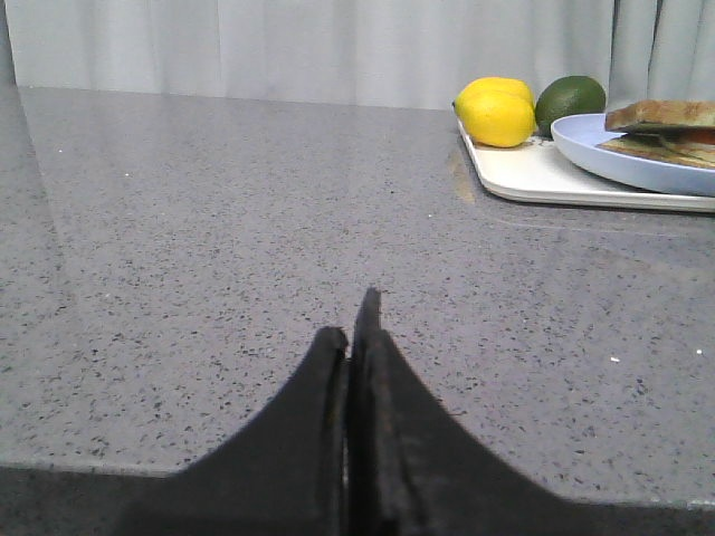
> Distance between the point at (419, 105) and the point at (517, 201) please
Report lengths in millimeters. A rough figure will do. Number only.
366
> Can you see whether the point at (419, 105) or the point at (255, 269) is farther from the camera?
point at (419, 105)
> Work out which of the point at (517, 201) and the point at (228, 415) is closer to the camera.
point at (228, 415)
> How far is the point at (11, 347) from me, looking through this camera (millimeters)? A rough figure will do. Number only.
246
